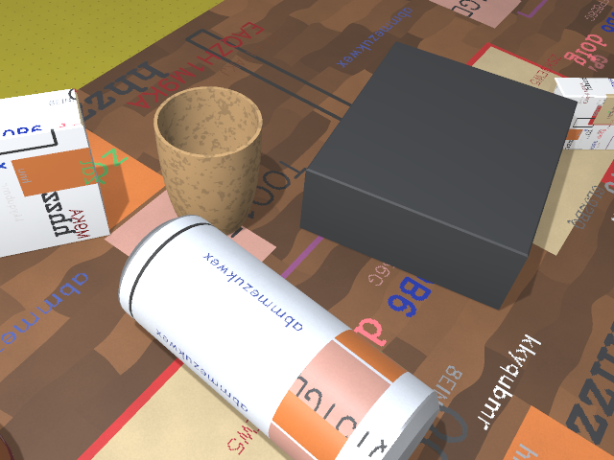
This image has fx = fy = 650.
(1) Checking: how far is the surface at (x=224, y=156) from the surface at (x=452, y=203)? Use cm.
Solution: 10.8 cm
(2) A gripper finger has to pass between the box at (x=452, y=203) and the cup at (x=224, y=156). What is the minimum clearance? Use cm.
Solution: 2.3 cm
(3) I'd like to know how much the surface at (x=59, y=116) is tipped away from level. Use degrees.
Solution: 0°
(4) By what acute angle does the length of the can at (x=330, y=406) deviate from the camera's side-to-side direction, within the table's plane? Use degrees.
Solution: 40°
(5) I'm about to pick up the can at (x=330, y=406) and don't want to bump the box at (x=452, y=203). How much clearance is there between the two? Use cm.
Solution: 4.9 cm
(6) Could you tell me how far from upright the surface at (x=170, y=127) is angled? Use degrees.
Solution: 1°
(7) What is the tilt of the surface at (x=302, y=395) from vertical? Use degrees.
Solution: 55°
